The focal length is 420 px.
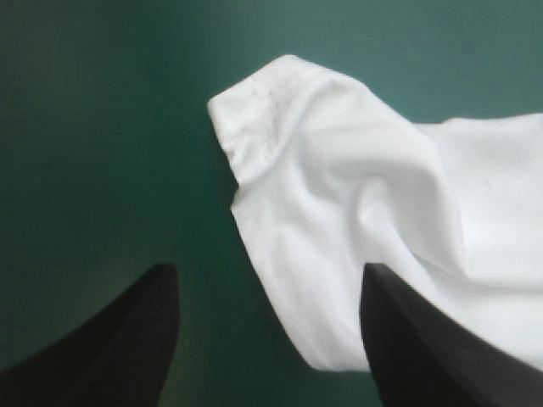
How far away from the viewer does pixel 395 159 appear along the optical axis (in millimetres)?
209

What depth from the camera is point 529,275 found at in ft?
0.700

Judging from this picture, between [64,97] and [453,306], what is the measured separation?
234 millimetres

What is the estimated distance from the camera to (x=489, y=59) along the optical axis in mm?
220

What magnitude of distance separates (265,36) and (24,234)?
6.70 inches

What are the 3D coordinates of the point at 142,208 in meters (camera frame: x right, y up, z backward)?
(-0.068, -0.014, -0.228)

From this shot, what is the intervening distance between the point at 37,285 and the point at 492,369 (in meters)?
0.230

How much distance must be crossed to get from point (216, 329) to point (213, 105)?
0.120 m

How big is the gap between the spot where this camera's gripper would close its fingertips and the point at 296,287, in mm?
99

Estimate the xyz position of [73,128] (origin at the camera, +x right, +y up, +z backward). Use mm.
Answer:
(-107, 30, -232)

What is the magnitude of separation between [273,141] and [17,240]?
150 mm

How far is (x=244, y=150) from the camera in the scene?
22.4cm

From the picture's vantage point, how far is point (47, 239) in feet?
0.758

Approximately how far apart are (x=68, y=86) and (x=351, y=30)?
15.7cm

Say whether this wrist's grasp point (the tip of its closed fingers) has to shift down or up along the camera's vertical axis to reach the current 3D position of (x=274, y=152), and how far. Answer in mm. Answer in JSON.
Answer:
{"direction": "up", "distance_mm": 48}

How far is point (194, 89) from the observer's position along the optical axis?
0.229 meters

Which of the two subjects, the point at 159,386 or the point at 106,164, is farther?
the point at 106,164

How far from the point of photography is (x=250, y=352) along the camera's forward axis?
0.730ft

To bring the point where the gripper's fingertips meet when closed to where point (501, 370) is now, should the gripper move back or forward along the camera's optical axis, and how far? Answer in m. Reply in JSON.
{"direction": "back", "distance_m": 0.052}

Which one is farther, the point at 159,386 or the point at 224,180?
the point at 224,180

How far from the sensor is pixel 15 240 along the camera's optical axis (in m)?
0.232

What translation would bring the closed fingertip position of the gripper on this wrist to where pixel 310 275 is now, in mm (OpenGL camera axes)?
(20, -16, -97)

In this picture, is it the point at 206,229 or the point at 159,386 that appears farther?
the point at 206,229

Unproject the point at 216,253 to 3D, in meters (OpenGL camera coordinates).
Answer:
(-0.028, -0.038, -0.225)

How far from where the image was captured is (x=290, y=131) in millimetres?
223
